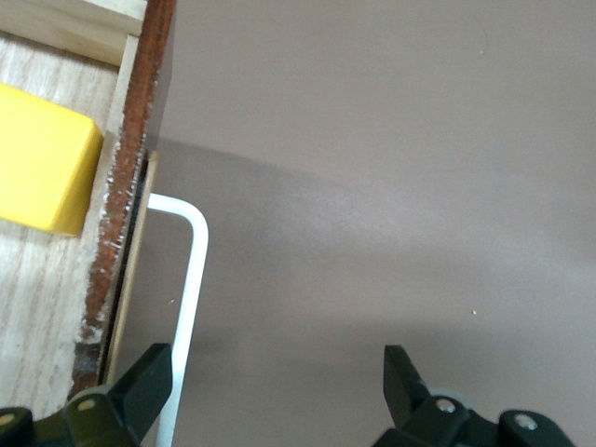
vertical aim offset for the block, gripper frame: Up: 9.7cm
the block horizontal side vs hand: Left
the block distance to camera: 13.9cm
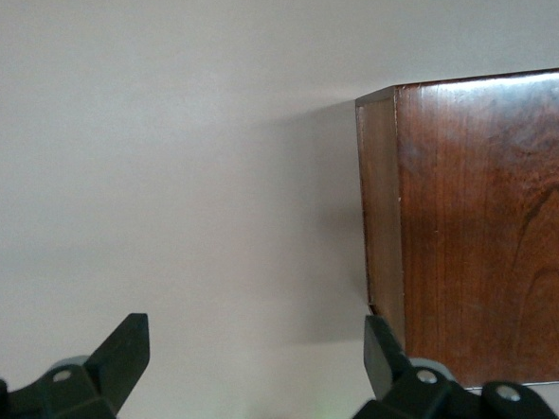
vertical aim offset for the wooden box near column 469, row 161, gripper frame: Up: 7.9cm
the wooden box horizontal side vs hand: Right
the wooden box distance to camera: 36.7cm
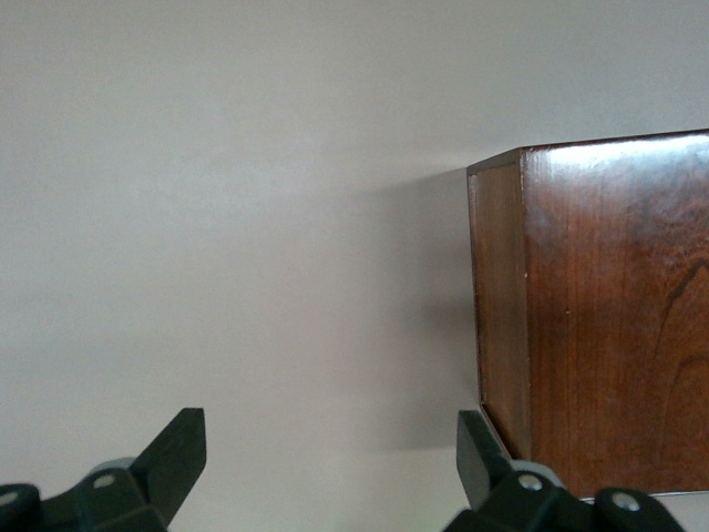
vertical aim offset for the block, gripper frame: Up: 7.7cm
the block horizontal side vs hand: Right
the block distance to camera: 38.1cm
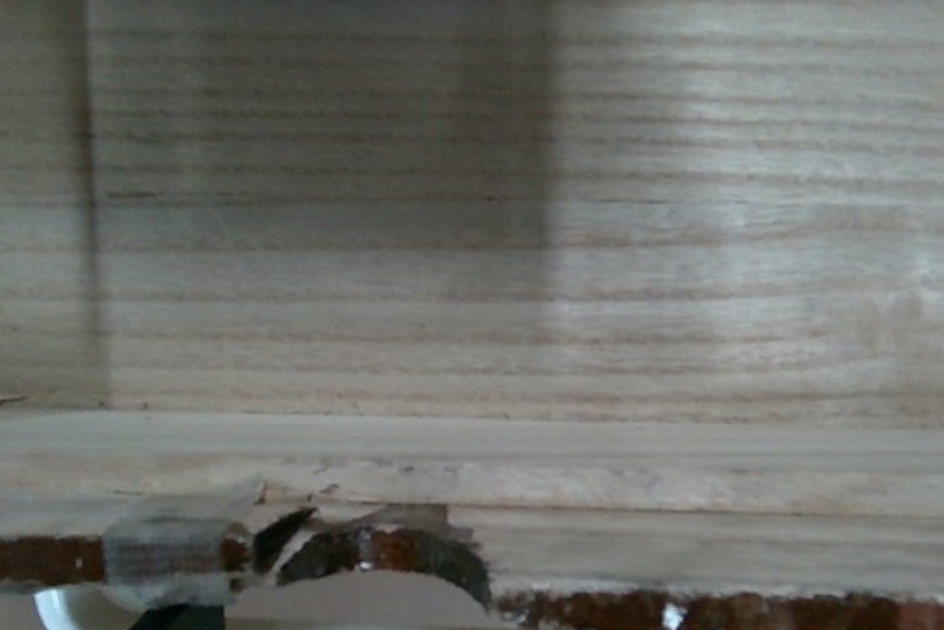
vertical aim offset for the wooden box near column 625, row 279, gripper frame: Up: 7.4cm
the wooden box horizontal side vs hand: Right
the wooden box distance to camera: 18.1cm
